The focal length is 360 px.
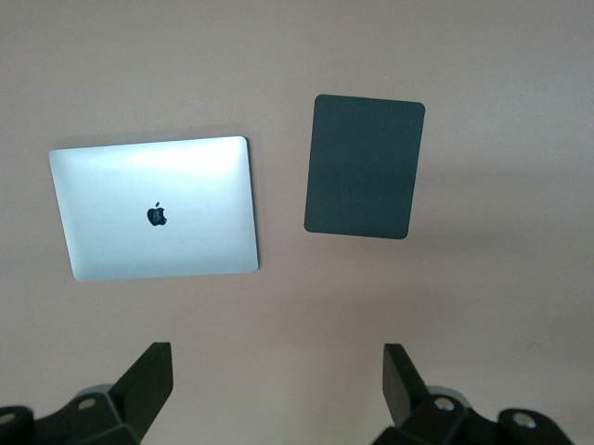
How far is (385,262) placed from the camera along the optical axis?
1.909 ft

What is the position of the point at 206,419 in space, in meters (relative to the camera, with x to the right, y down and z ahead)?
(-0.169, 0.350, 0.647)

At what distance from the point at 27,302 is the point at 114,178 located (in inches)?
10.80

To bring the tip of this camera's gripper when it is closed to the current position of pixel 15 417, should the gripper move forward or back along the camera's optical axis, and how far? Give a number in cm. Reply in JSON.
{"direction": "back", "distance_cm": 6.9}

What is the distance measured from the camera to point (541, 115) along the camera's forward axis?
1.744ft

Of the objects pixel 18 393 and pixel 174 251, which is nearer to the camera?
pixel 174 251

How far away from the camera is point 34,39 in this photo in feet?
1.705

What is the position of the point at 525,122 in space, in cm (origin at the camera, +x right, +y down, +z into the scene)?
(33.8, -15.5, 53.4)

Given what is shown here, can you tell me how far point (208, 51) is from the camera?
0.520 metres

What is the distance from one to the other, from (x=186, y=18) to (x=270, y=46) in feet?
0.416

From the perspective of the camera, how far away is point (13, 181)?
1.844ft

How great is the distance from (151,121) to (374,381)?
56.4 cm

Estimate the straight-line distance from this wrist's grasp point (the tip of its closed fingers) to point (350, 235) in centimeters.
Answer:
42.1

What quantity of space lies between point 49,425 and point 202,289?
1.653 feet

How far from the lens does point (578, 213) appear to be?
22.09 inches

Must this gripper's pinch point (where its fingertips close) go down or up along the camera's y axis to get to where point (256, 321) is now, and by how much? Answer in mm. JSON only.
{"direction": "down", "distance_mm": 98}

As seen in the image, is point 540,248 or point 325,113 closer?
point 325,113

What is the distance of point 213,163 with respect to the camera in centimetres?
54.3

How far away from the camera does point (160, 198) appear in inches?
21.89

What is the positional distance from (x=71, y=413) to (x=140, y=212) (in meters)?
0.503

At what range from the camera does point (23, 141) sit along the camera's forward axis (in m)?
0.549

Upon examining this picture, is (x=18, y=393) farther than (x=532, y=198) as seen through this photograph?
Yes

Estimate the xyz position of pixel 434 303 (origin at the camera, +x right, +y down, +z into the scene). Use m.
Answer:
(0.224, 0.128, 0.596)

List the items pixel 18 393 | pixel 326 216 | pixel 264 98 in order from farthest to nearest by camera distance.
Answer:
pixel 18 393 > pixel 326 216 > pixel 264 98

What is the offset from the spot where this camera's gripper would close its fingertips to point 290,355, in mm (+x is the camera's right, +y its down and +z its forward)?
(-5, 160, 454)

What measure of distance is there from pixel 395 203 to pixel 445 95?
174 mm

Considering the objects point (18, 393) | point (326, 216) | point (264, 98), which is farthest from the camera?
point (18, 393)
